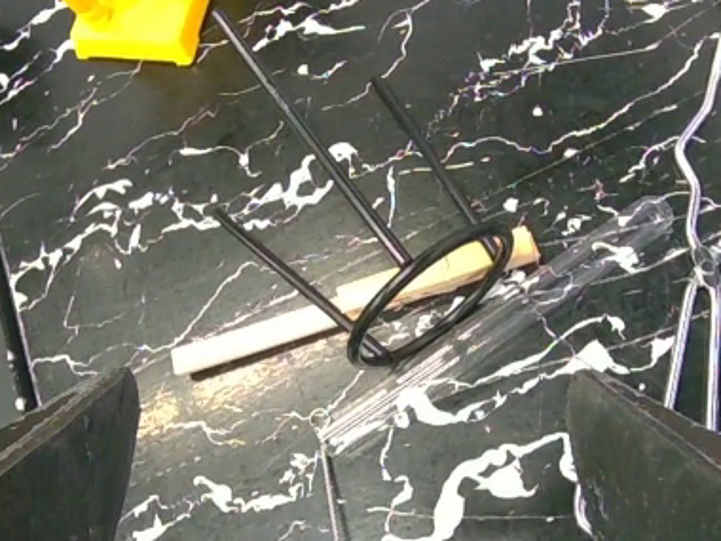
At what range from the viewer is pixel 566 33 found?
14.30 inches

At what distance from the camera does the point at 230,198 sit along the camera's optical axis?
38.5 cm

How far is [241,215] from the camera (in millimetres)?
380

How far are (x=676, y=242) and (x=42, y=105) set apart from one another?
0.356 m

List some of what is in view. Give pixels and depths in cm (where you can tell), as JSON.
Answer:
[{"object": "wooden stick", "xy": [266, 336], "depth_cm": 34.6}, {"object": "black wire ring stand", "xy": [437, 285]}]

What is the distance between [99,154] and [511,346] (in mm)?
251

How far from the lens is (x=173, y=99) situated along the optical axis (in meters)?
0.414

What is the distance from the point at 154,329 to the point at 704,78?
287 mm

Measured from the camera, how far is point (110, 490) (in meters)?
0.132

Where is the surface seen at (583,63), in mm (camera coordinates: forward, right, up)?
(356, 106, 98)

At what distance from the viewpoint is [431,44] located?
38.2 cm

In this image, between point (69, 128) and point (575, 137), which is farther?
point (69, 128)

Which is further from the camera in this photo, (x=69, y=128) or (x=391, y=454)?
(x=69, y=128)

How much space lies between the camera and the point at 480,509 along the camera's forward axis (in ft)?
1.006

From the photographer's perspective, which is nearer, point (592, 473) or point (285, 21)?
point (592, 473)

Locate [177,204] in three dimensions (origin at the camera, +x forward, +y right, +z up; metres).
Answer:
(0.393, -0.097, 0.035)

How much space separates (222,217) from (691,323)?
223mm

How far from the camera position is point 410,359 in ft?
1.095
